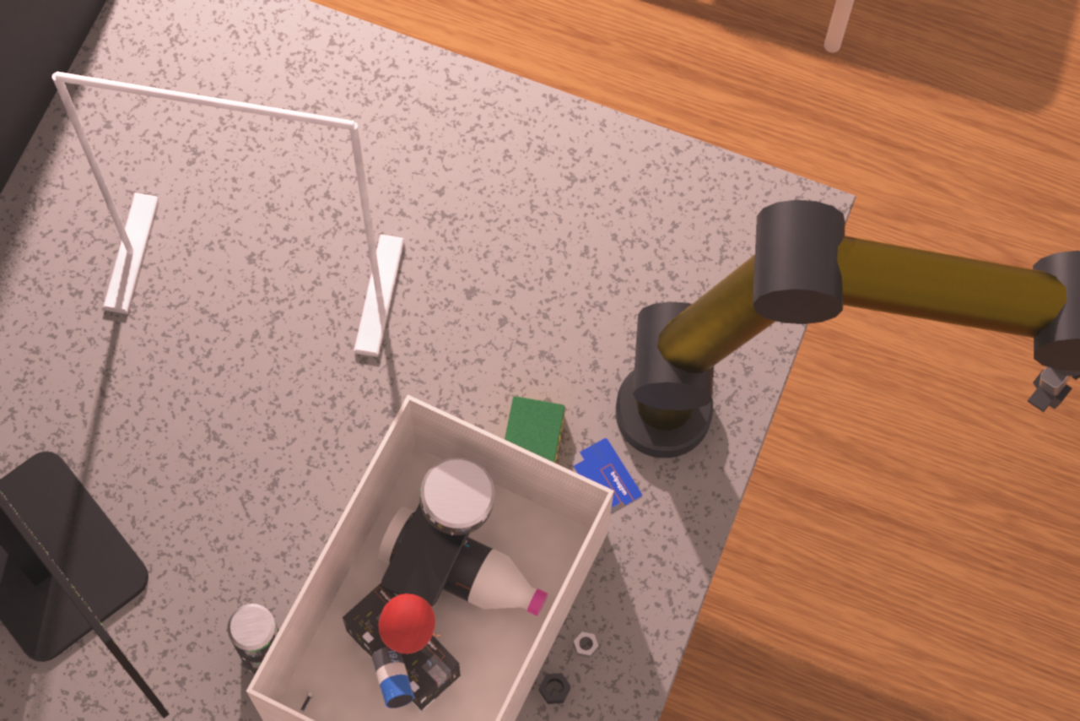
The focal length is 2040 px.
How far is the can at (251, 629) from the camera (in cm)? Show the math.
True size ~ 5.8 cm
Endpoints: (238, 654), (263, 607)
Size in the image = sqrt((263 - 238)**2 + (654 - 607)**2) = 53 px
Depth = focal length * true size / size in the image = 2040 * 5.8 / 53 = 223.2 cm
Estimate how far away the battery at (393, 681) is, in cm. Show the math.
True size ~ 6.8 cm
Endpoints: (383, 647), (401, 706)
Size in the image = sqrt((401 - 383)**2 + (706 - 647)**2) = 62 px
Depth = focal length * true size / size in the image = 2040 * 6.8 / 62 = 223.7 cm
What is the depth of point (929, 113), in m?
3.483
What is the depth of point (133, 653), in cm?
239.3
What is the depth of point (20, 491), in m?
2.452
